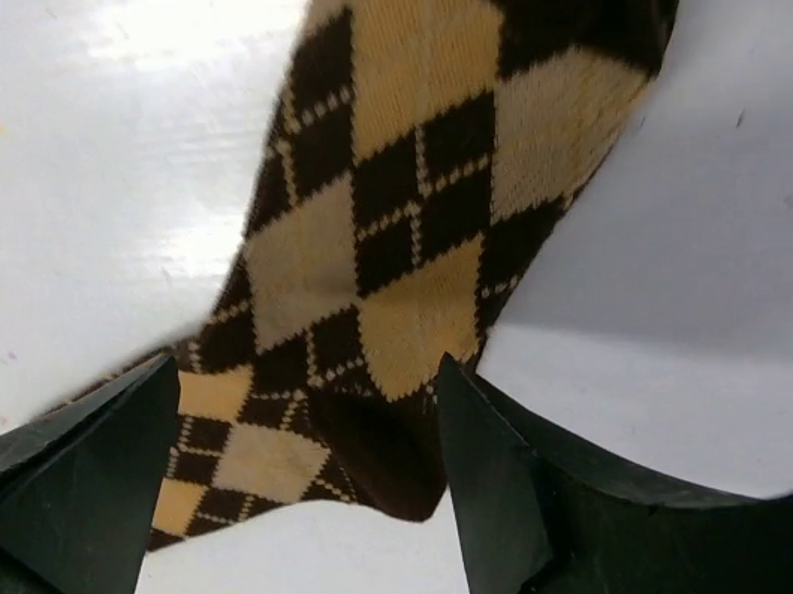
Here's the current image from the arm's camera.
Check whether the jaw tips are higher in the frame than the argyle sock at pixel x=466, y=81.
No.

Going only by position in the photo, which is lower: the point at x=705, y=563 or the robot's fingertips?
The point at x=705, y=563 is lower in the photo.

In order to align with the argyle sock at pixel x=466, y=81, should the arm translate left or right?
Going by the photo, right.

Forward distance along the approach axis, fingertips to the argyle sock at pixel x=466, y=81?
Close to 3.5 centimetres.

